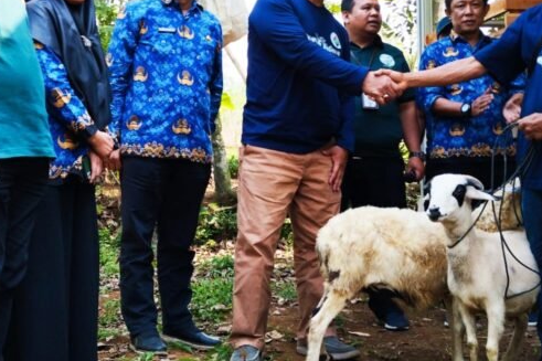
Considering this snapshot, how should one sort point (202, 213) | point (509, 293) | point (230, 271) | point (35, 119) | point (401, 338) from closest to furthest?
1. point (35, 119)
2. point (509, 293)
3. point (401, 338)
4. point (230, 271)
5. point (202, 213)

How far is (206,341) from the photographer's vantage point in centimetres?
461

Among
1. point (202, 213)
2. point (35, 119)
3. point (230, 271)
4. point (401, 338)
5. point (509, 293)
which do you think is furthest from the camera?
point (202, 213)

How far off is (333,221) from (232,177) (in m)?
8.68

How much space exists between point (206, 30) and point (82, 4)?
1.05 meters

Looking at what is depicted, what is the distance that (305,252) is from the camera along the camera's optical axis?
4.45m

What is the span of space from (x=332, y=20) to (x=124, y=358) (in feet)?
8.04

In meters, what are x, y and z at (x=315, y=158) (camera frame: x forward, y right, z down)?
(4.31, 0.27, -0.13)

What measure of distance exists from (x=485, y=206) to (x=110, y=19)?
8481 millimetres

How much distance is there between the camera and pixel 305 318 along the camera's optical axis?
4.50 meters

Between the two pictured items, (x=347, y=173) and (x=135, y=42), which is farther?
(x=347, y=173)

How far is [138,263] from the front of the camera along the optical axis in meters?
4.48

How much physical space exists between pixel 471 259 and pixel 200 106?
1914 millimetres

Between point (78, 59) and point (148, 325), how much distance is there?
1.77 m

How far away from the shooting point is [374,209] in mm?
4298

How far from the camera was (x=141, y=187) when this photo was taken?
4388 mm

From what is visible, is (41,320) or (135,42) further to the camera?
(135,42)

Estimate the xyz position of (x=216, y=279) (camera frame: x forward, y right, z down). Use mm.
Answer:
(6919, -525, 957)

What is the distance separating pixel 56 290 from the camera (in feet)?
11.2

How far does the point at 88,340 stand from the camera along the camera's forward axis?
147 inches

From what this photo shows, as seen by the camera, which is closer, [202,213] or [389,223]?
[389,223]

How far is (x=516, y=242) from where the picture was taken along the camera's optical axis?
4.11m

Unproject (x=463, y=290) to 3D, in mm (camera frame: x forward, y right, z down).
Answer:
(3832, 1015, 581)
